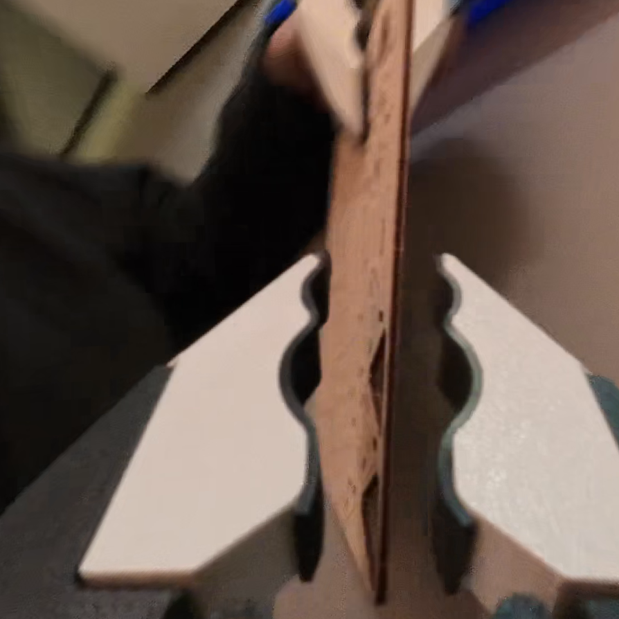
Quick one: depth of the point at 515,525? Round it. About 7 cm
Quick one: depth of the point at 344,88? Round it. About 21 cm
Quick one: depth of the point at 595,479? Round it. About 7 cm
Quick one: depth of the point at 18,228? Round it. About 42 cm
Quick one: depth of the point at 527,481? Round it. About 7 cm
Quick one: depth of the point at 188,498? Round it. About 7 cm
